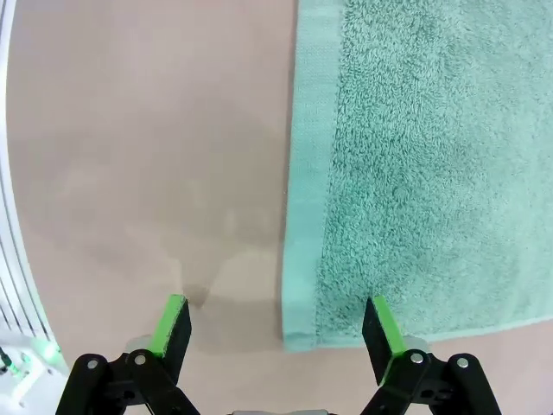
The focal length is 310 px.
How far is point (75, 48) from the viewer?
10.6 centimetres

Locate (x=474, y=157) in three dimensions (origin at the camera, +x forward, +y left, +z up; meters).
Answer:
(0.127, -0.094, 0.026)

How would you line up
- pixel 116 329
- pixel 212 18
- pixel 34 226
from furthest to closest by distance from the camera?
pixel 116 329 > pixel 34 226 > pixel 212 18

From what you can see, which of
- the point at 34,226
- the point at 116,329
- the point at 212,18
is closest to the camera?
the point at 212,18

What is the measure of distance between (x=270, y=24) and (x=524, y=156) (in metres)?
0.142

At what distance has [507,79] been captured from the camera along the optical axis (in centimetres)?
11.4

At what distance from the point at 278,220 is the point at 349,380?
116 mm

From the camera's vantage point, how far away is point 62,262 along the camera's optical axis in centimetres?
14.0

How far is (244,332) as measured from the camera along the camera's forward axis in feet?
0.511

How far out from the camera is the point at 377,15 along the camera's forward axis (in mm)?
107

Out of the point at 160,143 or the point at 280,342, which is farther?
the point at 280,342

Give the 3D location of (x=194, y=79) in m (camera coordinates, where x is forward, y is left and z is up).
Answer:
(0.115, 0.033, 0.054)

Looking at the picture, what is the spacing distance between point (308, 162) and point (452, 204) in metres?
0.074

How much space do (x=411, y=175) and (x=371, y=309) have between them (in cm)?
6.1

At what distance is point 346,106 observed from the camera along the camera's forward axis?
0.120m

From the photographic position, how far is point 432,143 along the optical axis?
125 millimetres

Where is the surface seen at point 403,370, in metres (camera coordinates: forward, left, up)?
(0.082, -0.038, -0.048)

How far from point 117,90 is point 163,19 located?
0.036 metres

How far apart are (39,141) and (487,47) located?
22.1 cm

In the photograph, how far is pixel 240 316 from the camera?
15.2 cm

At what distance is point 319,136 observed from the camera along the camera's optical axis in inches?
4.87

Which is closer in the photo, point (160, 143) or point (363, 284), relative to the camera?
point (160, 143)
